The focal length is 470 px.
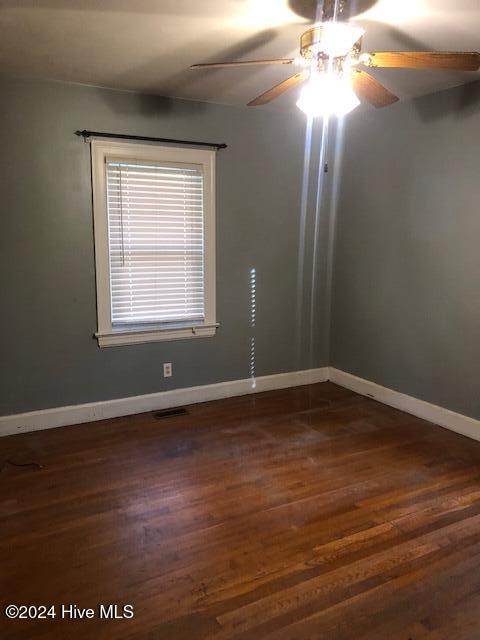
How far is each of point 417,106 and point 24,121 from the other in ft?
9.16

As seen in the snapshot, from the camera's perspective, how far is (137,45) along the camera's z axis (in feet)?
8.41

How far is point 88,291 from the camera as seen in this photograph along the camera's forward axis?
3.44 m

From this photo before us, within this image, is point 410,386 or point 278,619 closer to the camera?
point 278,619

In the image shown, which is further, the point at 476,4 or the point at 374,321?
the point at 374,321

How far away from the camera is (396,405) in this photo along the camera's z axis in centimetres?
388

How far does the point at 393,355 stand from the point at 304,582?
235 cm

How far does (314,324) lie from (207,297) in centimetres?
118

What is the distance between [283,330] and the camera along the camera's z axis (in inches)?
170

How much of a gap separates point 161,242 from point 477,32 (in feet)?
7.78

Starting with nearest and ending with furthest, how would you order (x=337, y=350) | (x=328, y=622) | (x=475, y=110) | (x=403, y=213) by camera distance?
1. (x=328, y=622)
2. (x=475, y=110)
3. (x=403, y=213)
4. (x=337, y=350)

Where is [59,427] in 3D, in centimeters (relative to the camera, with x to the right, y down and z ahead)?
(-133, 79, 344)

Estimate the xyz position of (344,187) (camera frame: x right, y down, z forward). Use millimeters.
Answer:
(954, -1210, 4266)

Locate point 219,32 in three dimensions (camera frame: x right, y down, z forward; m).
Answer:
(-0.11, -1.47, 2.40)

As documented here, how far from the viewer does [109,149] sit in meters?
3.34

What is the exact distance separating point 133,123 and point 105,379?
1.92 meters

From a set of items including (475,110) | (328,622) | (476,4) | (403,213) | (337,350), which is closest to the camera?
(328,622)

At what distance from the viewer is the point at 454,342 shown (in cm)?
339

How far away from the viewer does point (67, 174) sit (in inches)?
128

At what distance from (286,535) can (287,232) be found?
2666 mm

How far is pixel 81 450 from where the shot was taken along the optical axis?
10.2 feet

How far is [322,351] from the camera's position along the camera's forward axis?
4562 millimetres

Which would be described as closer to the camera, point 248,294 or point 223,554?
point 223,554
